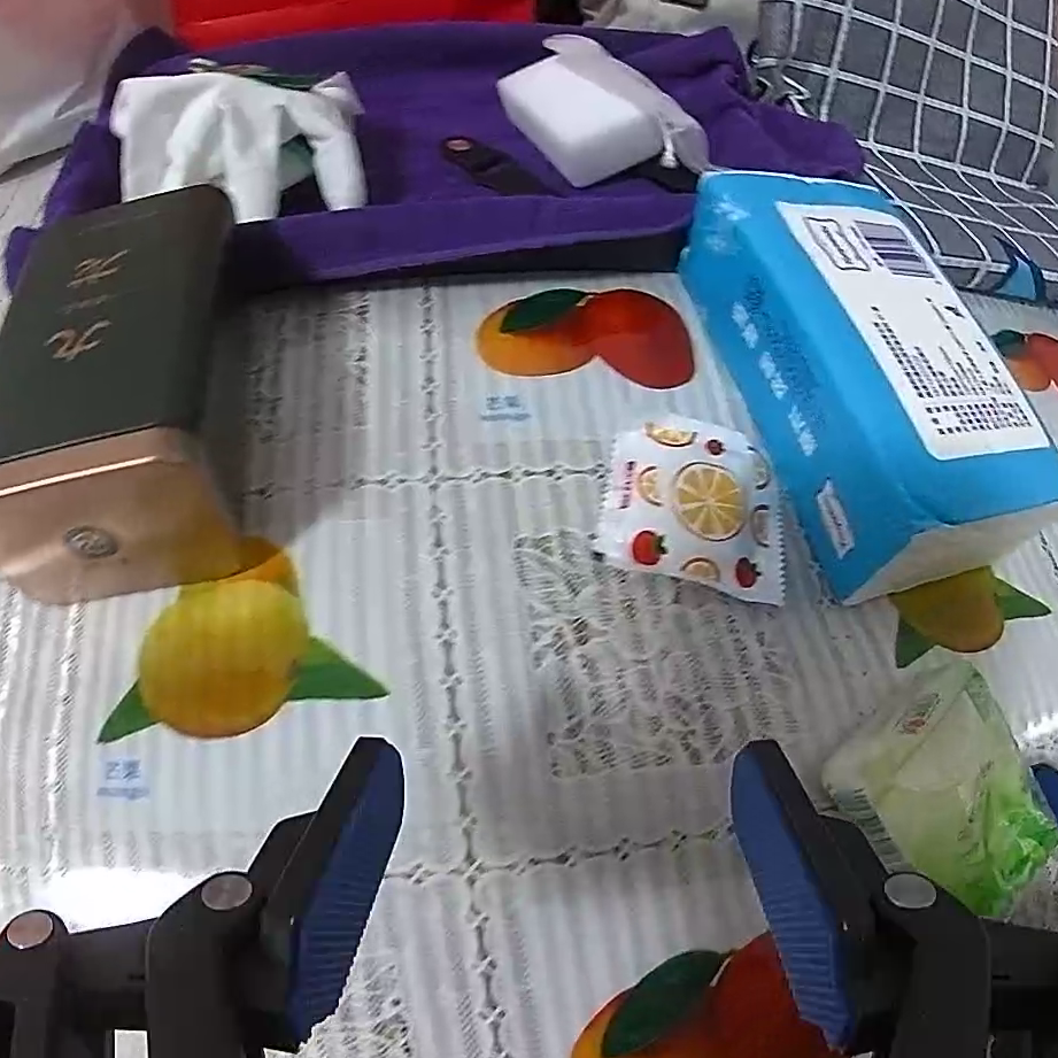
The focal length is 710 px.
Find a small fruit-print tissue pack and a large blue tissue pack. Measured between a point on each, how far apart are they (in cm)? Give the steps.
Small fruit-print tissue pack: at (690, 494), depth ≈ 22.9 cm
Large blue tissue pack: at (913, 457), depth ≈ 18.1 cm
Difference across the image ≈ 5.8 cm
Depth difference = 22.9 - 18.1 = 4.8 cm
Straight-line distance = sqrt(difference across the image^2 + depth difference^2) = sqrt(5.8^2 + 4.8^2) = 7.5 cm
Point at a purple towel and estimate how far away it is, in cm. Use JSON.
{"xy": [422, 79], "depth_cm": 33.2}
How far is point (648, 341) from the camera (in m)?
0.26
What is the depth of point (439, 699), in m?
0.19
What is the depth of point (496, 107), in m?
0.33
